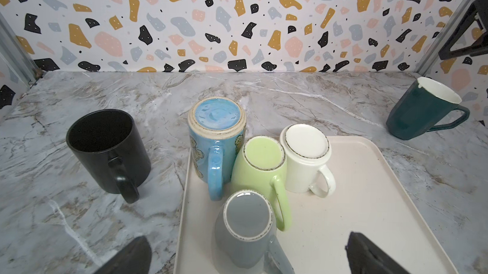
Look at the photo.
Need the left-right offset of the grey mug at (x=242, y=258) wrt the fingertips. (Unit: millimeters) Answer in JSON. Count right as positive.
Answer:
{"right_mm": -7}
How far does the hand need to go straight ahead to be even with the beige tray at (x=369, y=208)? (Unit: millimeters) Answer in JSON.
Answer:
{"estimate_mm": 182}
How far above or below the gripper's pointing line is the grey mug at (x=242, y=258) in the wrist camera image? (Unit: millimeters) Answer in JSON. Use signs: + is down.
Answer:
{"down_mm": 114}
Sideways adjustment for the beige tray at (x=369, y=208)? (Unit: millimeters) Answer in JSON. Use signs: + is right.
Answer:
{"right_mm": 200}
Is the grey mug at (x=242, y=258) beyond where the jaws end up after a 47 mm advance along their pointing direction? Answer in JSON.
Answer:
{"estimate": true}
